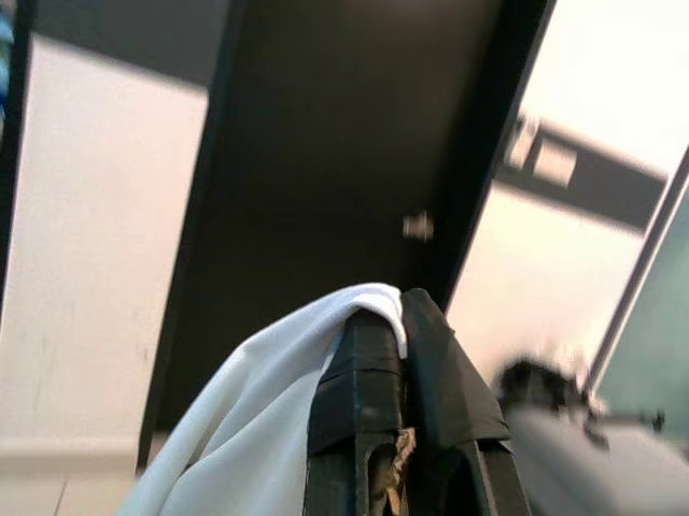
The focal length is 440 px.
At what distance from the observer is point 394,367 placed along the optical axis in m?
0.074

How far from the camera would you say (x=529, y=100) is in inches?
46.63

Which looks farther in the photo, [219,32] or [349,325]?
[219,32]

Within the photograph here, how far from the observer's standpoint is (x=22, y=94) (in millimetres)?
815

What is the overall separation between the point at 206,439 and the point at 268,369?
0.026 meters

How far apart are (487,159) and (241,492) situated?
121.4cm

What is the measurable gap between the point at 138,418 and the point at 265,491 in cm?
115.2

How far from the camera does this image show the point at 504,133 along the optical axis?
1180mm

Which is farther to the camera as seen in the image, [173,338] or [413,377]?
[173,338]

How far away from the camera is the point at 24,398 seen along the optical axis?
96.7 centimetres

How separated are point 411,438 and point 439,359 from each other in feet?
0.048

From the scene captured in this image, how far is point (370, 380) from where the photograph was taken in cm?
7.2

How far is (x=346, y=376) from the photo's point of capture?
0.072 meters

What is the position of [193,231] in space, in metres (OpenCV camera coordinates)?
(-0.345, -0.052, 1.002)

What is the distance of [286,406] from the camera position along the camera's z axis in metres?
0.088

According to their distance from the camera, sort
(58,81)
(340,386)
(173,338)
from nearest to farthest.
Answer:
(340,386) < (58,81) < (173,338)

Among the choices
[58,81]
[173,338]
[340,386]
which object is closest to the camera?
[340,386]

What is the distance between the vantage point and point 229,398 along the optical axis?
11.1 centimetres

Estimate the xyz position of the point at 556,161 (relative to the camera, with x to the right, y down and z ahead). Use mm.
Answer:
(618, -270, 1278)

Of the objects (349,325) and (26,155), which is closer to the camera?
(349,325)

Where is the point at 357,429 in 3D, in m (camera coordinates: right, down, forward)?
(0.002, 0.027, 0.068)

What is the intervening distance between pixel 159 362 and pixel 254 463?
107.6 cm

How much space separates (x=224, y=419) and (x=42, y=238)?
3.222 feet
